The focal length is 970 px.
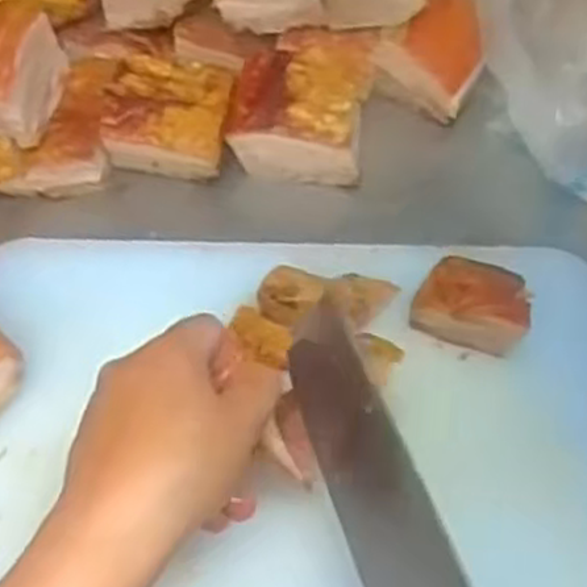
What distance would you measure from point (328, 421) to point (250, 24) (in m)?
0.33

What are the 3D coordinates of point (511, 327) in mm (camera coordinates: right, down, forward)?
(121, 19, 531)

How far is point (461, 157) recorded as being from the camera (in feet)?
2.32

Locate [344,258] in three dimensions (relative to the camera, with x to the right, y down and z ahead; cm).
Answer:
(3.2, -2.2, 60.6)

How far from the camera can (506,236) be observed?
686mm

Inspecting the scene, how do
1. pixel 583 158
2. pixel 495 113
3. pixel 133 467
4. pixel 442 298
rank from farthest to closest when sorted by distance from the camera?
pixel 495 113
pixel 583 158
pixel 442 298
pixel 133 467

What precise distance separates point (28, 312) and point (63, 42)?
0.20 metres

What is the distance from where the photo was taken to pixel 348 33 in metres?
0.68

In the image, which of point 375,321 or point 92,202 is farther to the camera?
point 92,202

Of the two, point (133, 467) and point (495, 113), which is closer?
point (133, 467)

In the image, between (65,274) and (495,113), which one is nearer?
(65,274)

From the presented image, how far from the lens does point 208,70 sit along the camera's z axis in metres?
0.68

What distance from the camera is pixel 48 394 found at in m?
0.55

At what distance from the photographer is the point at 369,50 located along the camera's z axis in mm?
677

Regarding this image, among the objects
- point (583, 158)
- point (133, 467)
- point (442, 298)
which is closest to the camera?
point (133, 467)

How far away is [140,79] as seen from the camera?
659 mm

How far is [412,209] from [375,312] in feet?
0.51

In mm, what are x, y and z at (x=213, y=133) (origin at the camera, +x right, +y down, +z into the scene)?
(-52, -104, 636)

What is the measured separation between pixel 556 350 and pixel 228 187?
0.27 metres

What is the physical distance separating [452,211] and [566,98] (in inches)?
4.38

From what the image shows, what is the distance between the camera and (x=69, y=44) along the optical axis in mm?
669

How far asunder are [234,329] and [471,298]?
0.452ft

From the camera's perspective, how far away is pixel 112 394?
15.82 inches
